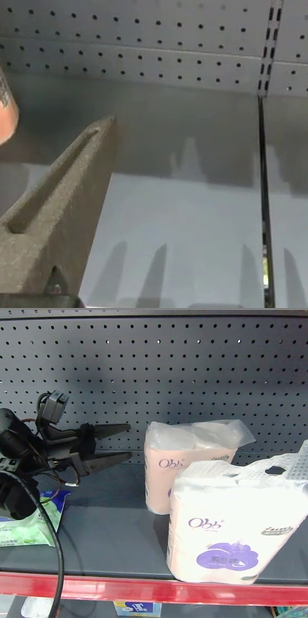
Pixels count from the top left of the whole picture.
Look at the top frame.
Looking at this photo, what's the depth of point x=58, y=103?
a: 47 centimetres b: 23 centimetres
a: 47 centimetres
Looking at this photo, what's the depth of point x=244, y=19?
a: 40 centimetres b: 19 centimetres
a: 40 centimetres
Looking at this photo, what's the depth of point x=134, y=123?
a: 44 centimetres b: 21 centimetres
a: 44 centimetres
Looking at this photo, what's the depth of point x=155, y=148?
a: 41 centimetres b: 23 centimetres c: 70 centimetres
a: 41 centimetres
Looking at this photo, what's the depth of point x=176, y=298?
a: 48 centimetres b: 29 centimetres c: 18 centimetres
b: 29 centimetres
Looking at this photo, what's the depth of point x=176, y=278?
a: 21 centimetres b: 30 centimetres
b: 30 centimetres
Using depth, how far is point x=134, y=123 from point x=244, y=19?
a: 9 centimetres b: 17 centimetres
b: 17 centimetres
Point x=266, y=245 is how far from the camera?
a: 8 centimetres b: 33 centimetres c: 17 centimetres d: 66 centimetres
b: 33 centimetres
